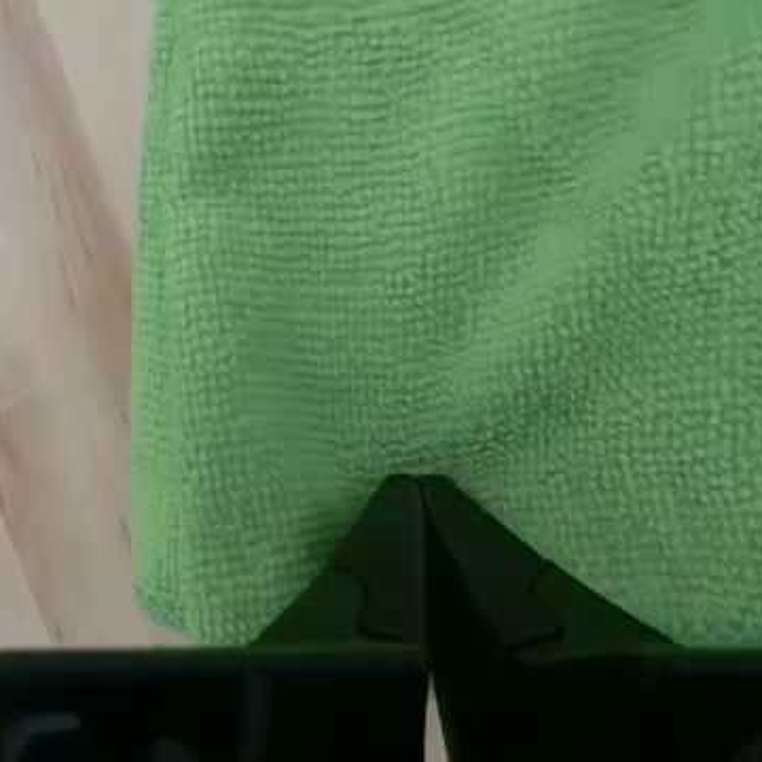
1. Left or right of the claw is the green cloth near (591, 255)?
right
